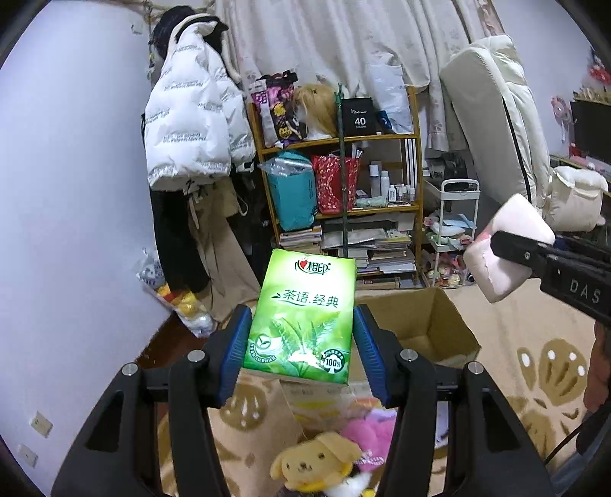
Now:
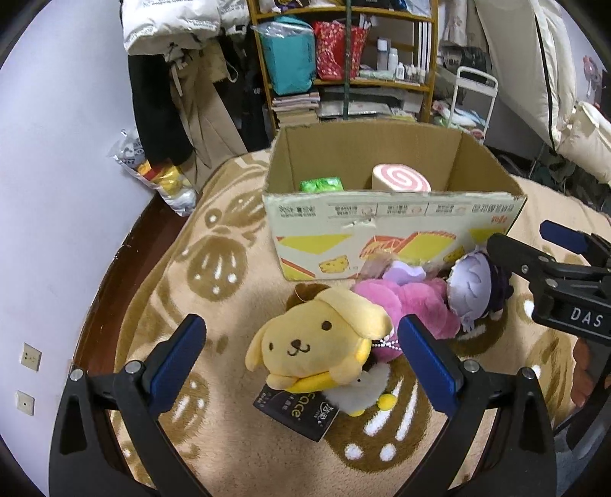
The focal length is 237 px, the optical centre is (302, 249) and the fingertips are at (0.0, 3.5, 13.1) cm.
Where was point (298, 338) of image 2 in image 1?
[304, 462]
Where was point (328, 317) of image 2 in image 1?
[322, 451]
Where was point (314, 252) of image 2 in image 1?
[314, 409]
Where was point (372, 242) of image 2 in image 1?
[355, 402]
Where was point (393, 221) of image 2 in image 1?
[366, 392]
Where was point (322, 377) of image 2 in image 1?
[320, 483]
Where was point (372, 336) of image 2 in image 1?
[351, 461]
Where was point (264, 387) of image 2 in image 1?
[282, 487]
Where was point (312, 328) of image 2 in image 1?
[312, 457]
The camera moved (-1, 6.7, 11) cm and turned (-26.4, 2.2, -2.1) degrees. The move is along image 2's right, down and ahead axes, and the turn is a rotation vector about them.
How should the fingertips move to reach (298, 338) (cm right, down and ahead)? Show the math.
Same point in image 1: (304, 462)
Lens distortion: too large to triangulate
Estimated depth ≈ 14.3 cm
Right of the camera ≈ -0.2 cm
Down from the camera ≈ 5.7 cm
Offset = (right, down, depth) - fingertips = (-0.2, 5.7, 14.3) - (0.0, 3.5, 13.1) = (-0.2, 2.2, 1.2) cm
Between the fingers? no
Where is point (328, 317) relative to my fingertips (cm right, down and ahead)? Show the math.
Same point in image 1: (322, 451)
Lens distortion: too large to triangulate
Estimated depth ≈ 14.0 cm
Right of the camera ≈ 1.6 cm
Down from the camera ≈ 4.2 cm
Offset = (right, down, depth) - fingertips = (1.6, 4.2, 14.0) - (0.0, 3.5, 13.1) = (1.6, 0.7, 0.9) cm
Between the fingers? maybe
